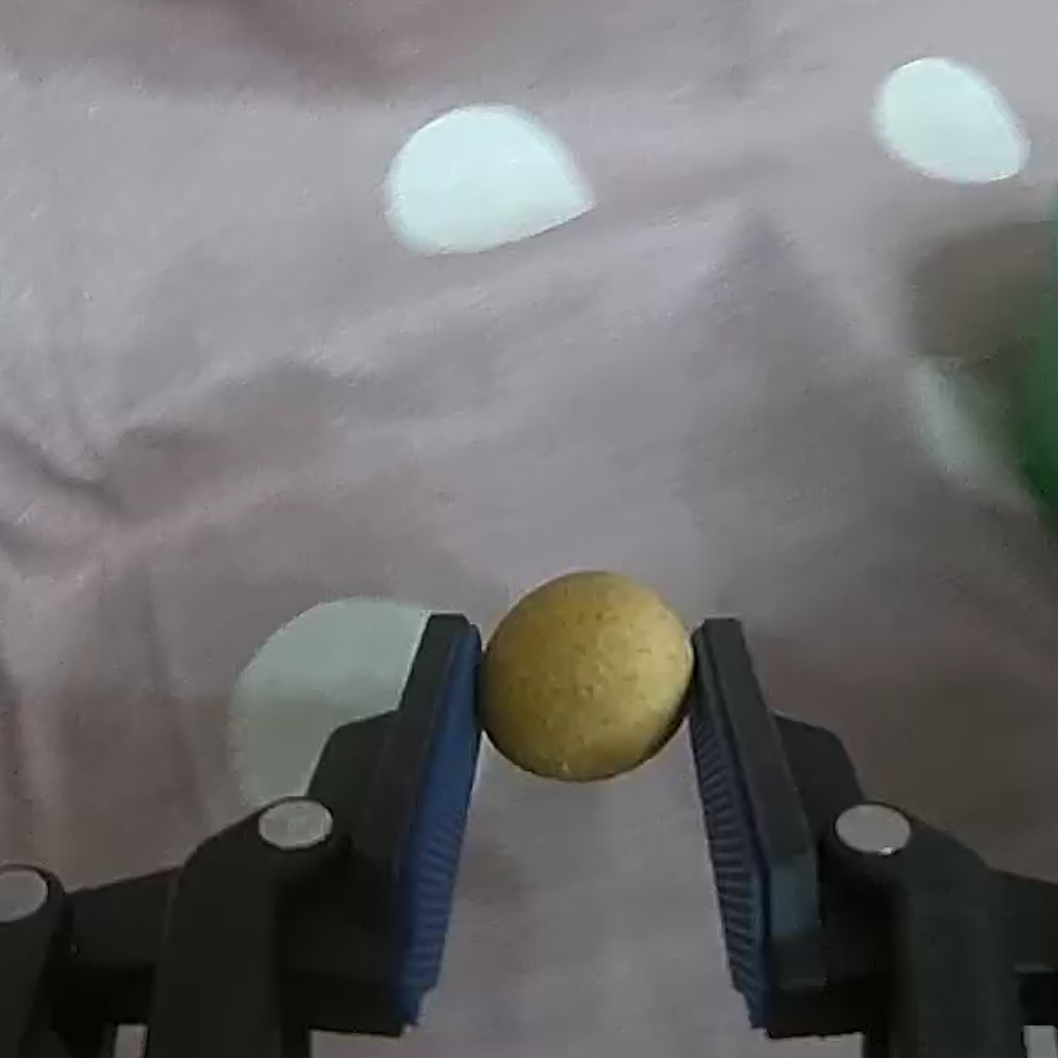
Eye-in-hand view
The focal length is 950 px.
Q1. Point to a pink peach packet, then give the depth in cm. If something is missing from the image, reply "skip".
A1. skip

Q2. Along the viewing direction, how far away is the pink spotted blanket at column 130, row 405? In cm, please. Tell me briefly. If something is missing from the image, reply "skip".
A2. About 24.9 centimetres.

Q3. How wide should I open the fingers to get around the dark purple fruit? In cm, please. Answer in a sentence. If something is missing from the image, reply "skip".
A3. skip

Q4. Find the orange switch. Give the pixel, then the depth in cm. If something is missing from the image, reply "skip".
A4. skip

